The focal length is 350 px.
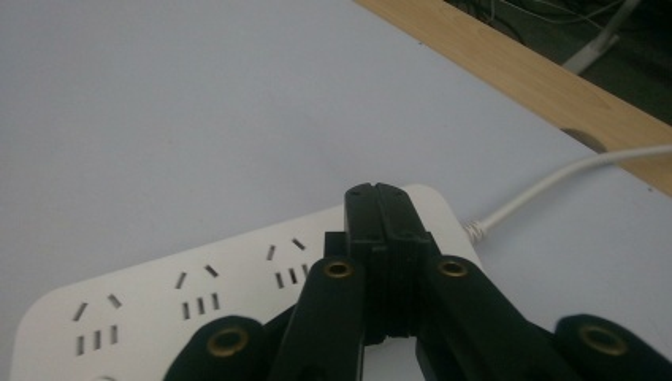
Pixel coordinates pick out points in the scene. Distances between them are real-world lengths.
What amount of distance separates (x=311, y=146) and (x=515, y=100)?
0.549ft

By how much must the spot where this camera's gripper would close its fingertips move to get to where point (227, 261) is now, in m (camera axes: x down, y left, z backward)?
(0.024, 0.059, -0.047)

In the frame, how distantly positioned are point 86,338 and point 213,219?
82mm

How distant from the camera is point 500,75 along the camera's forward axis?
0.285 m

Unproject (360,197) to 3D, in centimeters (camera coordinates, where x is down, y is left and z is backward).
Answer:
(0.2, -0.7, -9.8)

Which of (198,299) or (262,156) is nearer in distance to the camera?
(198,299)

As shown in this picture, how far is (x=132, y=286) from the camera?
0.151m

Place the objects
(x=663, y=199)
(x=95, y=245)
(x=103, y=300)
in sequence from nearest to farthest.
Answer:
(x=103, y=300) < (x=95, y=245) < (x=663, y=199)

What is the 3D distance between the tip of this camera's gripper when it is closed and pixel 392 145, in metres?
0.132

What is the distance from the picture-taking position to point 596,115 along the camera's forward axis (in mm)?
270

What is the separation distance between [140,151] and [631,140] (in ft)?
1.164

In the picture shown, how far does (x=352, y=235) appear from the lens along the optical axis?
8.3 cm

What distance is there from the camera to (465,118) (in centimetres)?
24.8

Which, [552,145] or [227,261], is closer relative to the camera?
[227,261]

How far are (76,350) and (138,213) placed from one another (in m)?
0.083

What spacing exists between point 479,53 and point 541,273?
197 mm

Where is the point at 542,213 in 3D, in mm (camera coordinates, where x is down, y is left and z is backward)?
(14, -132, -216)

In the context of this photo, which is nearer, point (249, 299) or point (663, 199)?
point (249, 299)

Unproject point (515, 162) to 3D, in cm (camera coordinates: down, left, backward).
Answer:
(-1.9, -12.1, -23.0)

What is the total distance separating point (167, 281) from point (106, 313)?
0.026 m

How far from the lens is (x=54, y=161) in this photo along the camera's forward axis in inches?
8.61

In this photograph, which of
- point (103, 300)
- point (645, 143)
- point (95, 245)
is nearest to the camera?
point (103, 300)

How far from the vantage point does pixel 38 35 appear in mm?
277

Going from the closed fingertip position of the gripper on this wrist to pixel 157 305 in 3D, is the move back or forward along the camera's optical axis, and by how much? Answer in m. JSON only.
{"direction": "forward", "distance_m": 0.036}

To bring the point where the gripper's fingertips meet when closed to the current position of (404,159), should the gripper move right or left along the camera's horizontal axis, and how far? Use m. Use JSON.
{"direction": "right", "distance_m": 0.038}

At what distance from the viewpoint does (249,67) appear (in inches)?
10.52

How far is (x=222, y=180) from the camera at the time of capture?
216 mm
